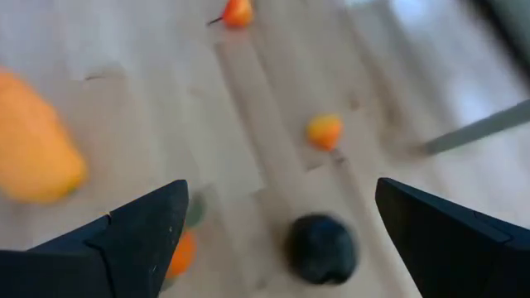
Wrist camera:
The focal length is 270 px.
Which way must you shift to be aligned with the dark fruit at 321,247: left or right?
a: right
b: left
a
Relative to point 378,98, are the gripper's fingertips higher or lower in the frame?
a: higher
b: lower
b
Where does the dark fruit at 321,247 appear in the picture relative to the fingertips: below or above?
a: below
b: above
a
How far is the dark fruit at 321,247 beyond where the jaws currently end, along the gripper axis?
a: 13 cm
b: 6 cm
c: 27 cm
b
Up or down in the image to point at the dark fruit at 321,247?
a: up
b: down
b
